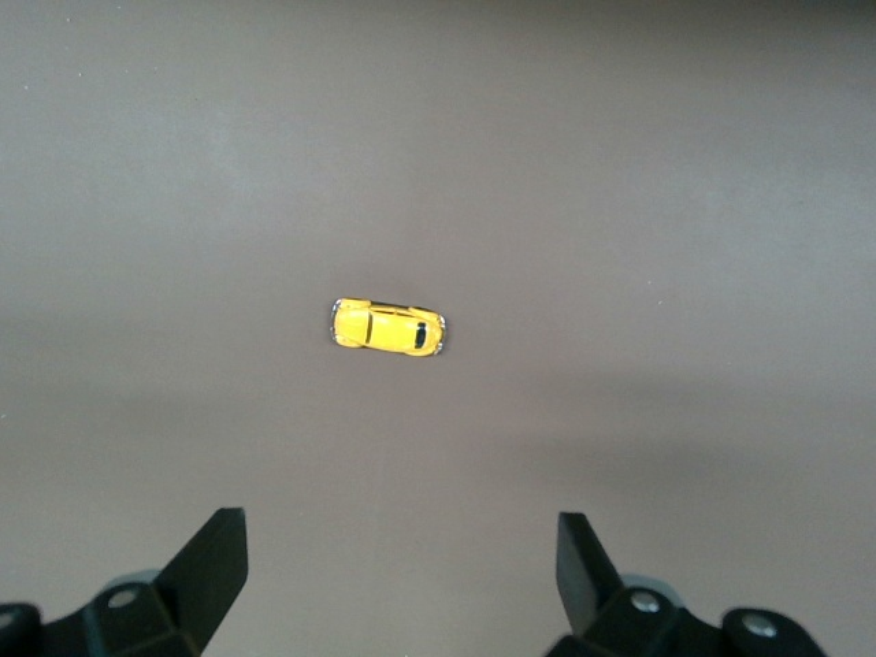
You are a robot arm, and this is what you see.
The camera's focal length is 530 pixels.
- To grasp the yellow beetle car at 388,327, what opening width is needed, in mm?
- approximately 44 millimeters
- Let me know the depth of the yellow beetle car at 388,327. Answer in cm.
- approximately 50.3 centimeters
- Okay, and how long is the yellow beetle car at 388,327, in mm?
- approximately 110 millimeters
